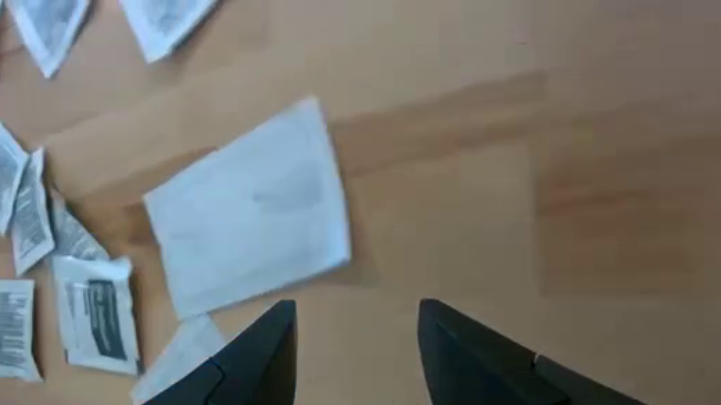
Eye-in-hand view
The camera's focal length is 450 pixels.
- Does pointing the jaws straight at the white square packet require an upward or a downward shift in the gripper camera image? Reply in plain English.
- To line up on the white square packet, the camera view shows the gripper should go up.
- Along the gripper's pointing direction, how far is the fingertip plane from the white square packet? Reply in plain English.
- The remaining forward travel before the fingers are even with the white square packet is 0.048m.
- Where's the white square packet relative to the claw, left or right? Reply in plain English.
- The lateral correction needed for the white square packet is to the left.
